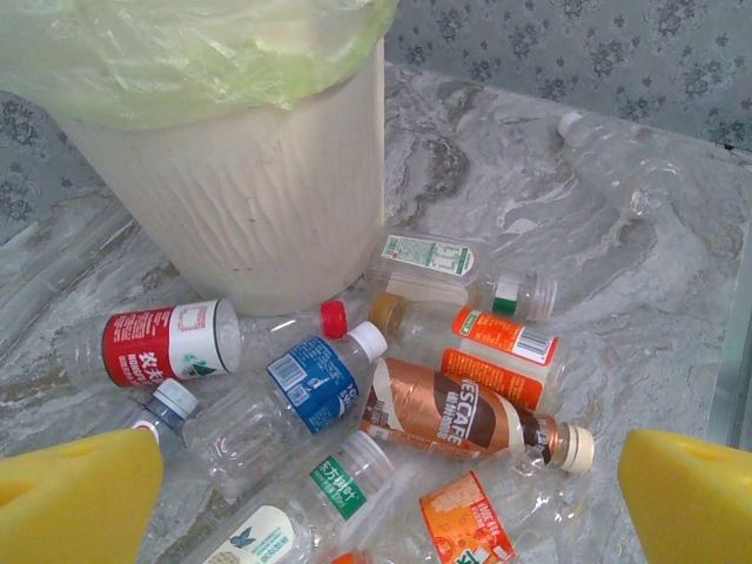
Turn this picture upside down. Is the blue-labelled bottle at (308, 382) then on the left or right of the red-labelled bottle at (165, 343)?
left
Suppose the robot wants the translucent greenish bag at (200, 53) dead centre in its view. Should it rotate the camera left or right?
left
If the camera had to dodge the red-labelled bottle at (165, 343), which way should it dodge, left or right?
right
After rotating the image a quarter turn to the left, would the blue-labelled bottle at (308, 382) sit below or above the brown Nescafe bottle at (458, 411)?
below
